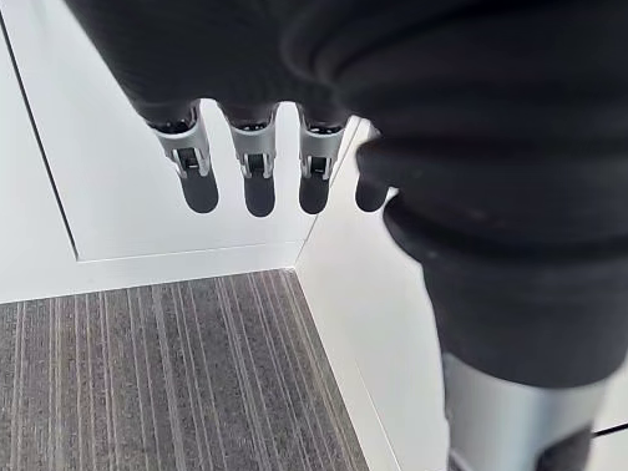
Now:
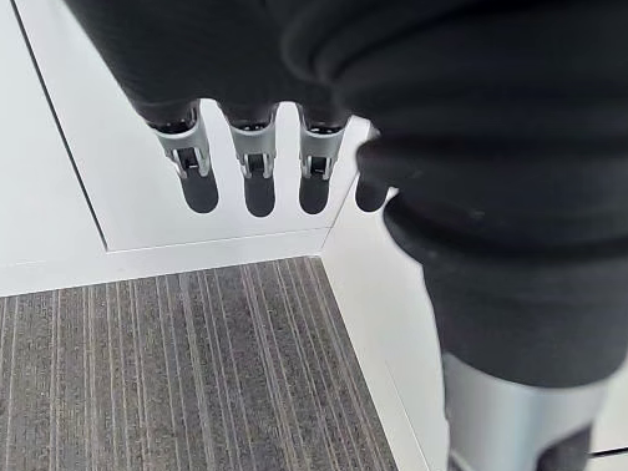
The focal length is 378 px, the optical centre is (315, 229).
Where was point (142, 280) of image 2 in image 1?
[113, 292]
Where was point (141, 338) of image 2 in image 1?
[111, 351]
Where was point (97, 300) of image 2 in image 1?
[65, 312]
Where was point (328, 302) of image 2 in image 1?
[303, 313]
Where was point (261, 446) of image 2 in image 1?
[235, 460]
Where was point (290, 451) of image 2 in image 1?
[266, 464]
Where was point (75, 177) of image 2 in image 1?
[49, 184]
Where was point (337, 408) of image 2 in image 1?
[312, 418]
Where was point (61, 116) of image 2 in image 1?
[39, 122]
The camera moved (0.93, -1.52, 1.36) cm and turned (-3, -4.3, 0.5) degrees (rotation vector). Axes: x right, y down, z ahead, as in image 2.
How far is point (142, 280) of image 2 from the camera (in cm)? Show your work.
In image 1: (113, 292)
Lens distortion: small
Without the rotation = (113, 292) rotated by (3, 4.3, -0.5) degrees = (150, 271)
Shift in y = 271 - 280 = -9 px, too small to triangulate
Estimated depth: about 70.7 cm
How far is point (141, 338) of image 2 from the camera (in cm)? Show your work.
In image 1: (111, 351)
Lens distortion: small
Without the rotation = (111, 351) rotated by (3, 4.3, -0.5) degrees = (150, 327)
Shift in y = 327 - 338 = -11 px
Pixels from centre = 327 - 229 = 98 px
Depth = (focal length * move down - pixels from centre * move ahead) / shift = (378 * (-1.52) - 98 * 1.36) / (-11) = (-574.56 - 133.28) / (-11) = -707.84 / (-11) = 64.3 cm
